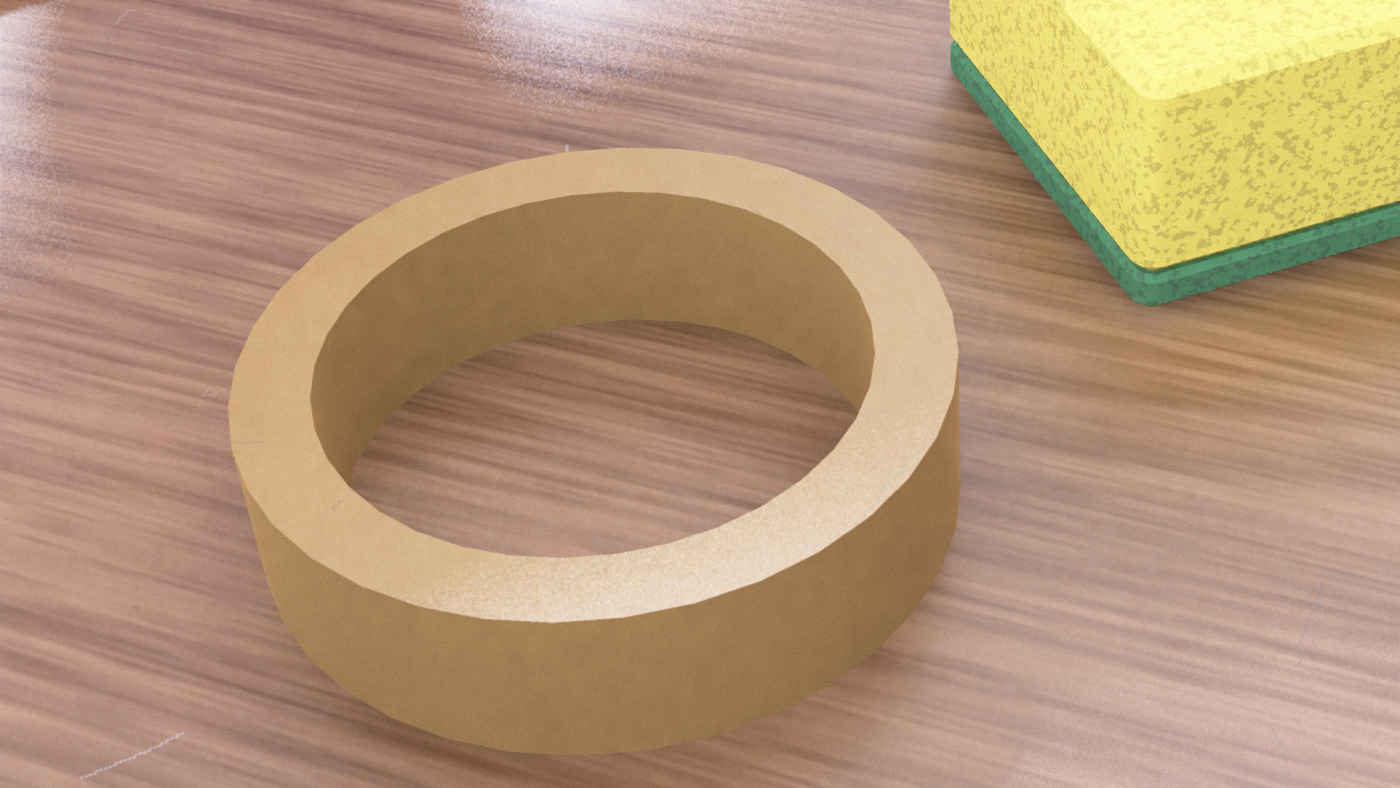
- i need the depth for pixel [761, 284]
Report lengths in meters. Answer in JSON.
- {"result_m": 0.373}
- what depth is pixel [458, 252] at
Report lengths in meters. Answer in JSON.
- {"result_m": 0.370}
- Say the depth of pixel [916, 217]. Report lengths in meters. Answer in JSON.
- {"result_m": 0.401}
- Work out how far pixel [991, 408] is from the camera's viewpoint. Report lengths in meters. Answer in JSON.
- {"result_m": 0.365}
